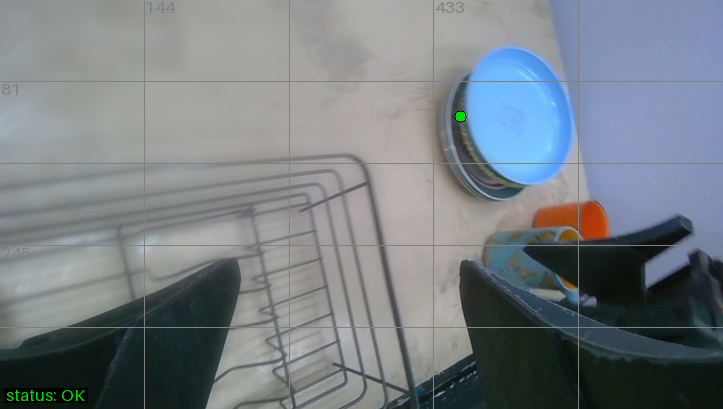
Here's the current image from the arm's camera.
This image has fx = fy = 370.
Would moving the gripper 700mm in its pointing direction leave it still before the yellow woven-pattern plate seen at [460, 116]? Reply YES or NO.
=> NO
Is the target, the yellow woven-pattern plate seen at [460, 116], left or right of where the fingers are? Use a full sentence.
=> The yellow woven-pattern plate seen at [460, 116] lies to the gripper's right.
